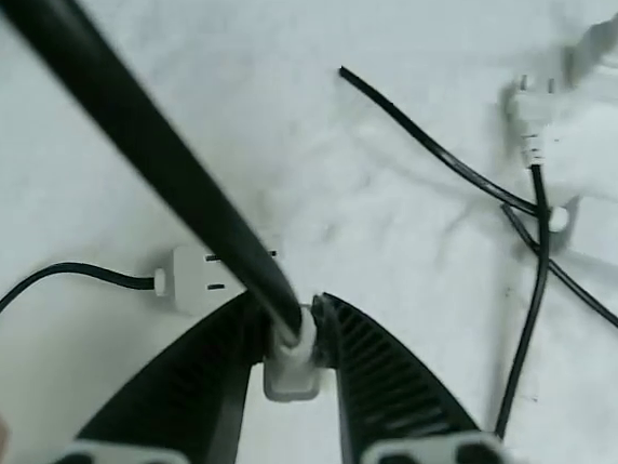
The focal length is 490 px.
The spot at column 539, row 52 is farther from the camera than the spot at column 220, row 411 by 165 millimetres.
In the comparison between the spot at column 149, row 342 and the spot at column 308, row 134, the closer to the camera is the spot at column 149, row 342.
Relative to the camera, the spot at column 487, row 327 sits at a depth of 213 millimetres.
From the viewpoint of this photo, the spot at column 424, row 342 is 210 millimetres away.
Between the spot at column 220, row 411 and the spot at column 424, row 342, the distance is 139 millimetres.
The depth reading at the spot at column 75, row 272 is 211 millimetres.
